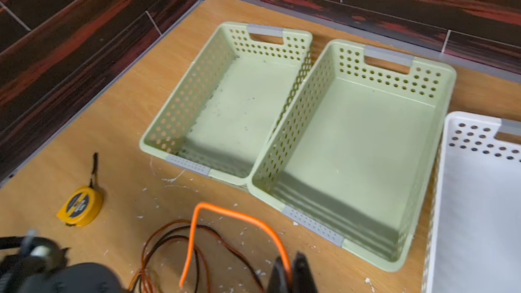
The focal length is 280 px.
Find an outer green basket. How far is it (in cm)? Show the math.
Position in the image: (342, 171)
Edges: (323, 236), (377, 48)
Apparent size = sqrt((377 - 323)^2 + (236 - 48)^2) = 196 px
Real size ≈ 29.5 cm
Depth = focal length * real size / apparent size = 280 * 29.5 / 196 = 42.1 cm
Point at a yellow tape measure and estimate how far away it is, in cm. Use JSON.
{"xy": [81, 208], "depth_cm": 47.5}
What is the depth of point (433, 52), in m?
0.567
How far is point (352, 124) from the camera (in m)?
0.488
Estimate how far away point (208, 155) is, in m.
0.510
